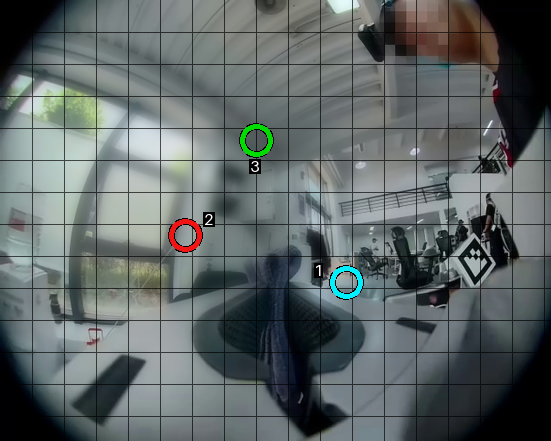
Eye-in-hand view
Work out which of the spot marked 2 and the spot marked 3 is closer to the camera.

the spot marked 2

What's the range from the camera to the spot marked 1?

roughly 3.41 m

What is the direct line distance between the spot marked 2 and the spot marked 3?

roughly 1.64 m

